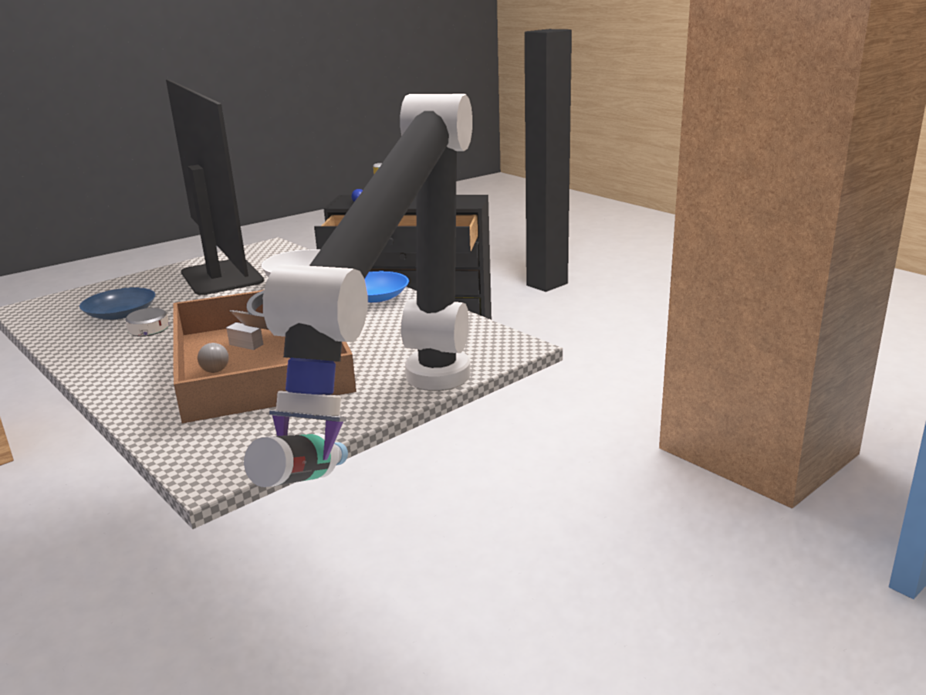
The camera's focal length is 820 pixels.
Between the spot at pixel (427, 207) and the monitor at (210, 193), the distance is 78 cm.
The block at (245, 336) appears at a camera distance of 163 cm.
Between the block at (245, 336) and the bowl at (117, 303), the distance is 46 cm.
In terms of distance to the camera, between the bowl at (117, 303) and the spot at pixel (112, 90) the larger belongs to the spot at pixel (112, 90).
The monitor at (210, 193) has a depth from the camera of 192 cm.
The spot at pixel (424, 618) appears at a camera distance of 194 cm.
